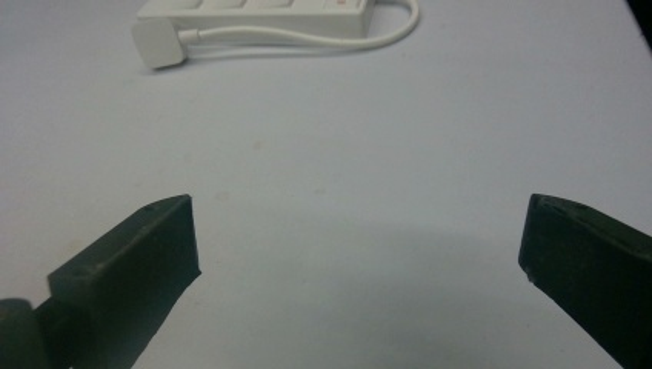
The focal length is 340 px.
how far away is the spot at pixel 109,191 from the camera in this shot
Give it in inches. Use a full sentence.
The estimated depth of the spot at pixel 109,191 from the camera is 8.4 in.
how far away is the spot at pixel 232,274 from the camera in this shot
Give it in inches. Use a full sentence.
The estimated depth of the spot at pixel 232,274 from the camera is 6.6 in.
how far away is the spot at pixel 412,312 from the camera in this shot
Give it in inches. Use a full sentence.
The estimated depth of the spot at pixel 412,312 from the camera is 5.8 in.
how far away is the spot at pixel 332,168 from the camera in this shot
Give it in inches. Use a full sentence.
The estimated depth of the spot at pixel 332,168 from the camera is 8.0 in.
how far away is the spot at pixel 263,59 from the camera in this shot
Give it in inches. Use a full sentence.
The estimated depth of the spot at pixel 263,59 from the camera is 11.3 in.
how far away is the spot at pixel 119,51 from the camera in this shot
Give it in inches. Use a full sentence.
The estimated depth of the spot at pixel 119,51 from the camera is 13.0 in.
